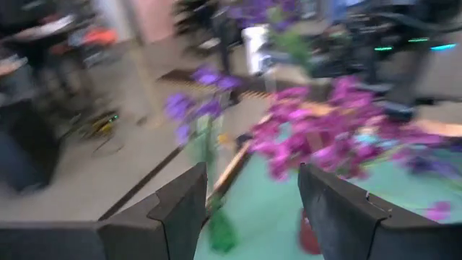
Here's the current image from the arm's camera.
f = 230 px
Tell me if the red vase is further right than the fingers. yes
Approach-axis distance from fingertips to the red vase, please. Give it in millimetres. 248
